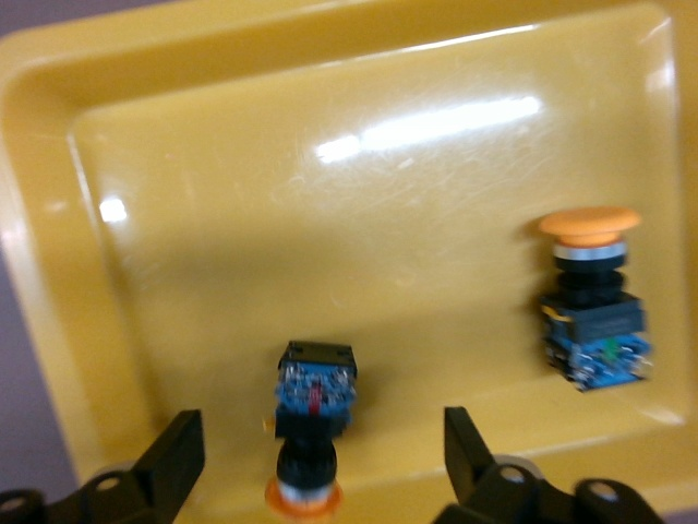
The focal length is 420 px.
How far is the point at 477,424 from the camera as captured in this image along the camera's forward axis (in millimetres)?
224

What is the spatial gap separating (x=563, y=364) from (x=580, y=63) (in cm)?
14.0

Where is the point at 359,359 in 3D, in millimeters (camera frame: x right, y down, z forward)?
(4, 49, 217)

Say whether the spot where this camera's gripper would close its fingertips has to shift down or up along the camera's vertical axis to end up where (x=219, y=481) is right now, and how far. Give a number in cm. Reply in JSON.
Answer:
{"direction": "down", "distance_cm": 5.9}

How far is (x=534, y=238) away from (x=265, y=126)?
0.462ft

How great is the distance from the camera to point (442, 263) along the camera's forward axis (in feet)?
0.684

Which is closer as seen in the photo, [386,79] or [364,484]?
[386,79]

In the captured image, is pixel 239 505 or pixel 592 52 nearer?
pixel 592 52

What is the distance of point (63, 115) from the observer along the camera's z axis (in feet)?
0.615

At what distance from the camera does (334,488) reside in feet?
0.675

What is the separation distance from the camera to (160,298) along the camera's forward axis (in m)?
0.209

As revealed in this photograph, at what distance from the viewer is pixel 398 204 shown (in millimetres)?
203

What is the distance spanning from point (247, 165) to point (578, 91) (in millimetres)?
159

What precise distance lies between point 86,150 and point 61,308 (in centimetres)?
7.4

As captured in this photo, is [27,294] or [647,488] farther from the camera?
[647,488]

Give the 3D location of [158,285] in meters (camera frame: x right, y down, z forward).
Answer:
(-0.095, 0.011, 0.208)

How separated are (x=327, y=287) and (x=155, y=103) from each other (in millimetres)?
117

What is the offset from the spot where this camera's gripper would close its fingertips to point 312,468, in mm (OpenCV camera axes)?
(-7, 34, 29)

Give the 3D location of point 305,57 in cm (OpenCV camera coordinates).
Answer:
(-2.0, -9.1, 18.6)

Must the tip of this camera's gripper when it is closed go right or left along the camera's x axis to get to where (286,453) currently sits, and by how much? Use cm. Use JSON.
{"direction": "left", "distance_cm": 2.0}

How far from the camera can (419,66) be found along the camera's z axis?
192 mm

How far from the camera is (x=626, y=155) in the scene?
0.661 feet

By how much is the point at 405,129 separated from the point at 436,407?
14.2 centimetres

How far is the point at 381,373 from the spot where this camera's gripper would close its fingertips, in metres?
0.060

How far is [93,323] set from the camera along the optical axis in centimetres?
19.8
